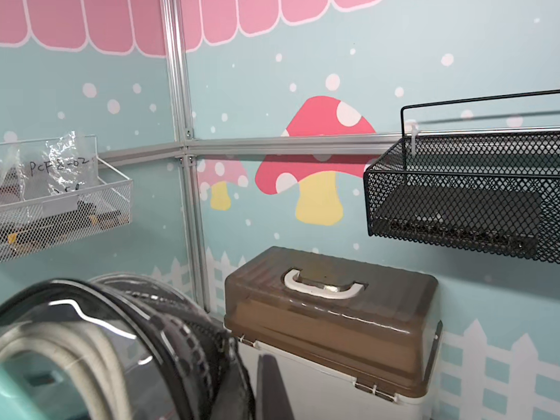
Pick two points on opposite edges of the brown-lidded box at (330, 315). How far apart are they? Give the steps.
Real size: about 17.7 cm
Endpoints: (321, 364), (341, 258)
Size in pixels = sqrt((341 - 321)^2 + (364 - 258)^2) = 108 px
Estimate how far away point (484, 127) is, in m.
0.486
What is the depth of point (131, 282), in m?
0.098
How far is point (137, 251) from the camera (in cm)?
82.9
